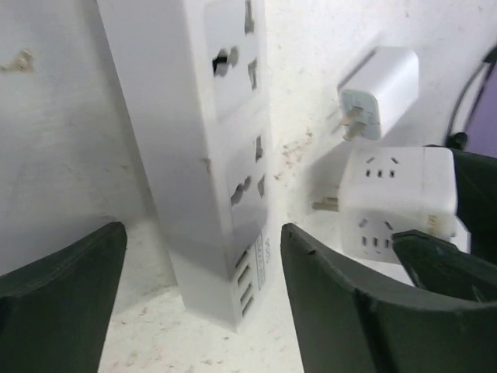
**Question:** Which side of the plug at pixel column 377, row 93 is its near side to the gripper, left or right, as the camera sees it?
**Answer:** left

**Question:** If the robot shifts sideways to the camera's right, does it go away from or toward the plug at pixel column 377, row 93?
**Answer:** toward

